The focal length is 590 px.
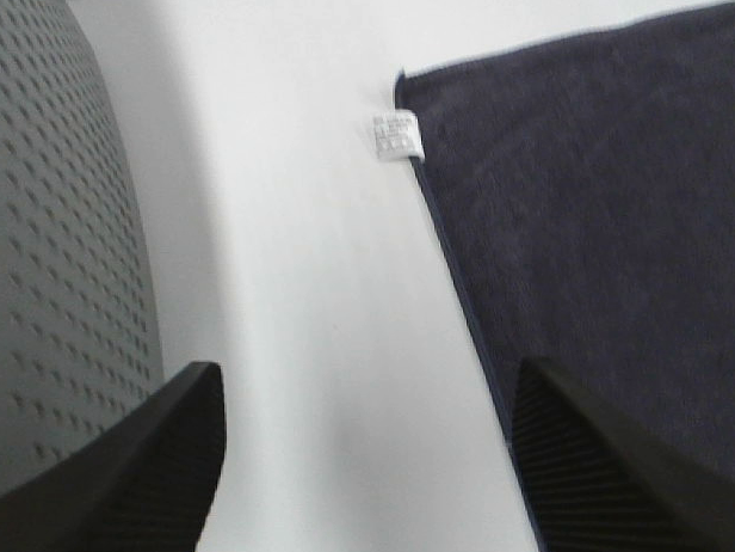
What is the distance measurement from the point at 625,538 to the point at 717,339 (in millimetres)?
259

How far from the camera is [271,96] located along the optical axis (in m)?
0.36

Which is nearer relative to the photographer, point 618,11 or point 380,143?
point 380,143

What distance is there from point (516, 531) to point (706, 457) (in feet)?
0.31

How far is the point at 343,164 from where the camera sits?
0.34m

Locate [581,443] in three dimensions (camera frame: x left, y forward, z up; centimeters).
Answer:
(-3.3, 9.2, -2.5)

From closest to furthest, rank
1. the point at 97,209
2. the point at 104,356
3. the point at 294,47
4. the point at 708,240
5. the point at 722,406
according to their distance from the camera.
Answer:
the point at 104,356, the point at 97,209, the point at 722,406, the point at 708,240, the point at 294,47

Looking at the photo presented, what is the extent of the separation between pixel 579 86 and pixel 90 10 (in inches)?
12.45

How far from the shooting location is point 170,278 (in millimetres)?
316

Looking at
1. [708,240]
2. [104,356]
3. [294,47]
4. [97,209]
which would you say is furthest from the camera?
[294,47]

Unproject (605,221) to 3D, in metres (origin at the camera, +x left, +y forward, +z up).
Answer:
(-0.129, 0.320, 0.030)

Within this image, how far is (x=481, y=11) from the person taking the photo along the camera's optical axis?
0.37m

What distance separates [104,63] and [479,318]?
0.28 m

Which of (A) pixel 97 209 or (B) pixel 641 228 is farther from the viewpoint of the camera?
(B) pixel 641 228

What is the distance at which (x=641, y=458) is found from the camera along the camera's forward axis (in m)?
0.08

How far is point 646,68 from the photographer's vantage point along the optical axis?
1.162 ft

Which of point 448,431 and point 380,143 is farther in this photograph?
point 380,143

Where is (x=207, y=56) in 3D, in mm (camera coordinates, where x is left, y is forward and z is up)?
(101, 367, 138)

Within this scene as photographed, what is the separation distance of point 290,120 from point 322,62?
1.81 inches

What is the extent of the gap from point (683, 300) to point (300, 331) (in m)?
0.20

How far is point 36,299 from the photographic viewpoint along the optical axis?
0.562 ft

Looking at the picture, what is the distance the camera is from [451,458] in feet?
0.93

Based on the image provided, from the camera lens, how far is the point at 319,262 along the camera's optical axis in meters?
0.32
